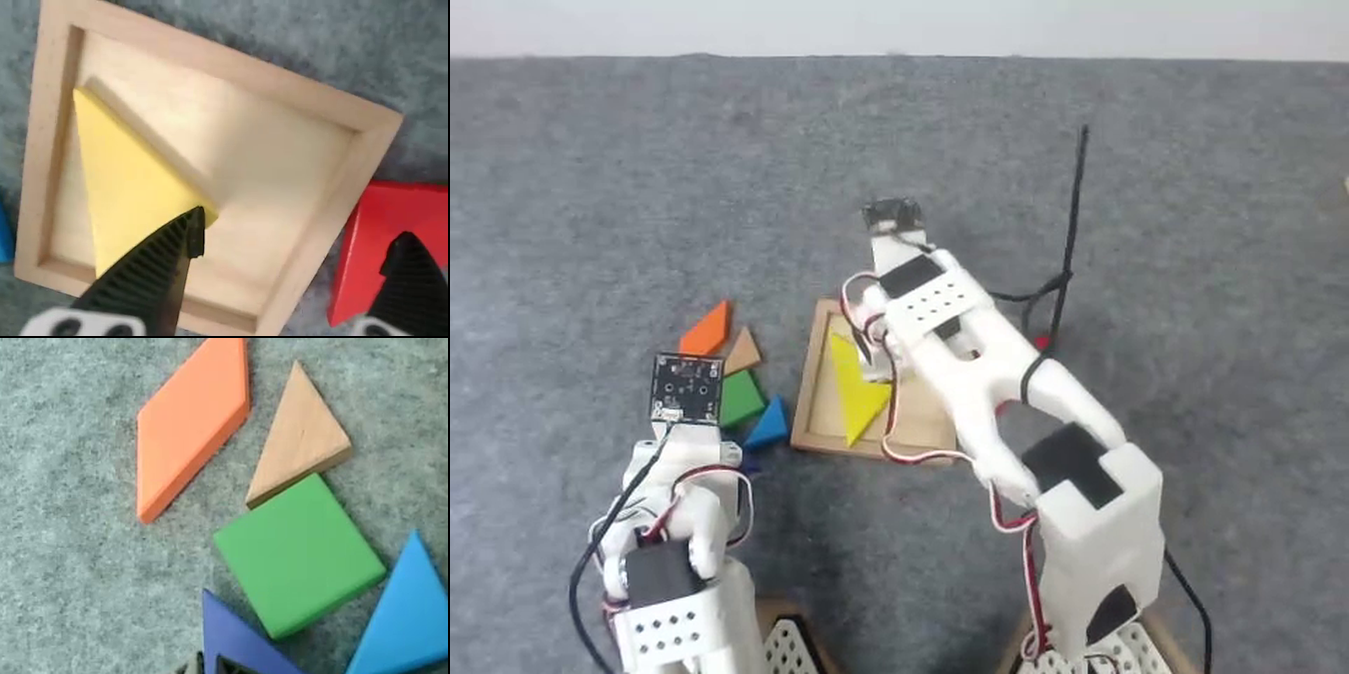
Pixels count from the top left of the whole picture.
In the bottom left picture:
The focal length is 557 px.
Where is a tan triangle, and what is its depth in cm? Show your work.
Position in the image: (299, 435)
Edge pixels: (269, 433), (345, 460)
Span in the image = √((345 - 269)² + (460 - 433)²) = 81 px
Physical span ≈ 2.4 cm
Depth = focal length · physical span / span in the image = 557 · 2.4 / 81 = 16.5 cm
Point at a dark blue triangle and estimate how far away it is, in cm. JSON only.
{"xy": [244, 652], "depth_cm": 14.4}
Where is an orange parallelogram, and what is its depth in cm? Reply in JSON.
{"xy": [192, 412], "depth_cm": 17.2}
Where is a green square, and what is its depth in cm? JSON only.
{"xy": [299, 554], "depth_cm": 15.0}
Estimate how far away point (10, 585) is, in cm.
17.0
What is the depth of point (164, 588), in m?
0.164
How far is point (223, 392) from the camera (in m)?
0.170
